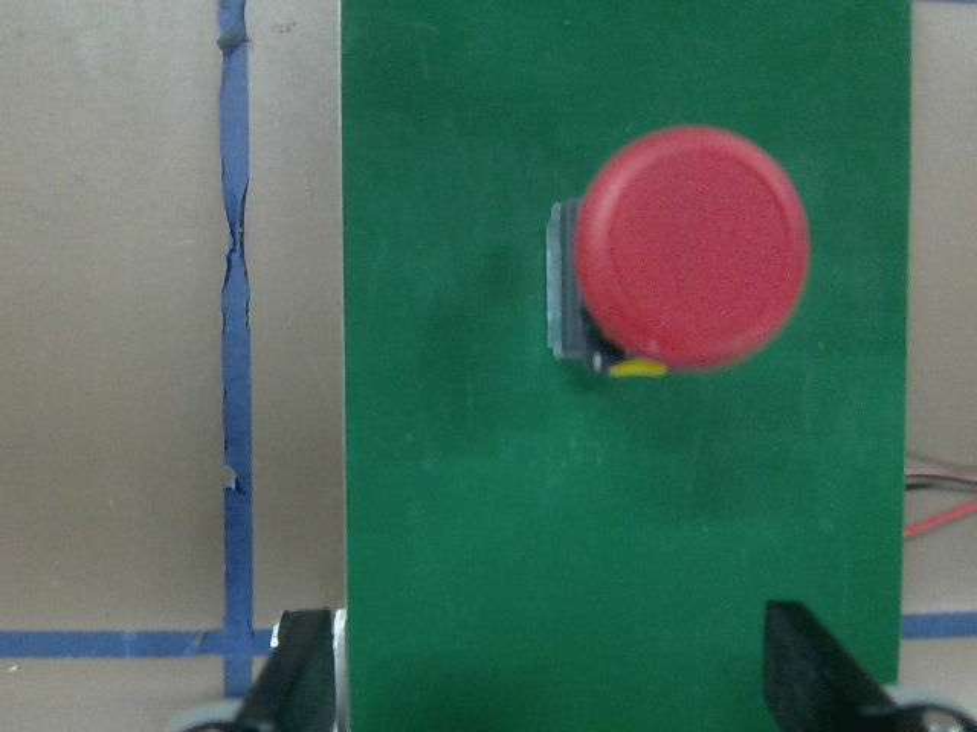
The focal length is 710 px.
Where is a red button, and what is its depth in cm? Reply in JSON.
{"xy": [693, 247], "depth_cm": 13.3}
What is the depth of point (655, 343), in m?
0.135
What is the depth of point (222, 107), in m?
0.245
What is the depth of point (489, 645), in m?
0.186
